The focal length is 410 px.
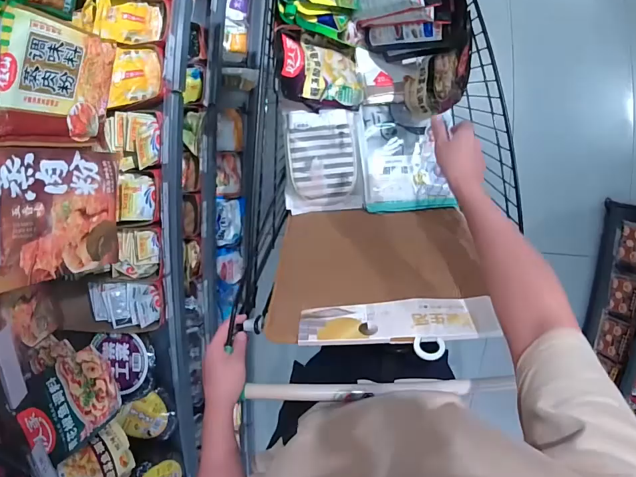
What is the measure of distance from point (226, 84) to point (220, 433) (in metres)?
1.03

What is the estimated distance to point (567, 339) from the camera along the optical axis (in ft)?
1.06

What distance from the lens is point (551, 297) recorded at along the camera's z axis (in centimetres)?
38.4

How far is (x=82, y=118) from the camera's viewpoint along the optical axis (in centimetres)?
52.1

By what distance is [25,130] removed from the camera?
423mm

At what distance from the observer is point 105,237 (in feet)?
1.91

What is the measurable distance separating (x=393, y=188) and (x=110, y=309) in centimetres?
68.8

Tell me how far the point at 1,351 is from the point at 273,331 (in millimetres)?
376

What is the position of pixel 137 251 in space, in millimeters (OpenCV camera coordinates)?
(-382, 27, 814)

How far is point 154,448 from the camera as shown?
88.4 centimetres

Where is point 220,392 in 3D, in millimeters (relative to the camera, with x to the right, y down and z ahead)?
(-140, 223, 553)

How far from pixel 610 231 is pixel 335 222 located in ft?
3.86

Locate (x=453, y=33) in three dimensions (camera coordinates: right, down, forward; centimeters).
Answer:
(26.3, -39.1, 68.7)

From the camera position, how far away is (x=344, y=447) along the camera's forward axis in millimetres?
385

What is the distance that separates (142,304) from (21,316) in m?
0.30

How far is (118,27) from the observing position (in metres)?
0.68

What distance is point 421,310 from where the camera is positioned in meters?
0.58
